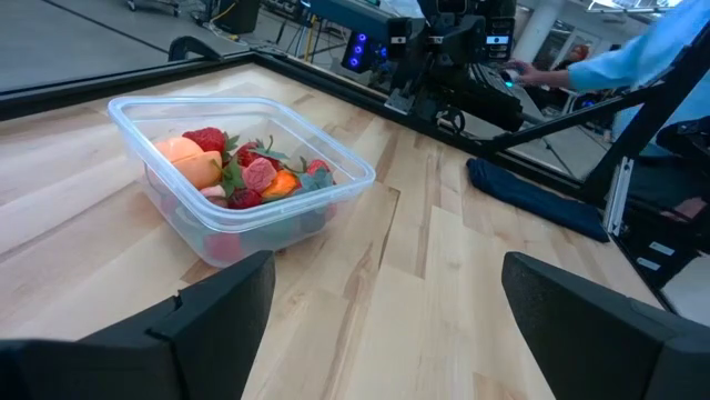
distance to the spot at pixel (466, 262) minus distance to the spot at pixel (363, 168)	0.06 meters
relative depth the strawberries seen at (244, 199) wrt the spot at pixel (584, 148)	-1.02 meters
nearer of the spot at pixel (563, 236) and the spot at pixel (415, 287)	the spot at pixel (415, 287)
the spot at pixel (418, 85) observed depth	0.69 meters
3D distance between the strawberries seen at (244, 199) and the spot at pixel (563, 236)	0.46 meters
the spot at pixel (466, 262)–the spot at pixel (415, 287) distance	0.09 meters
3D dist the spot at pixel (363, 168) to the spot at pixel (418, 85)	0.43 meters
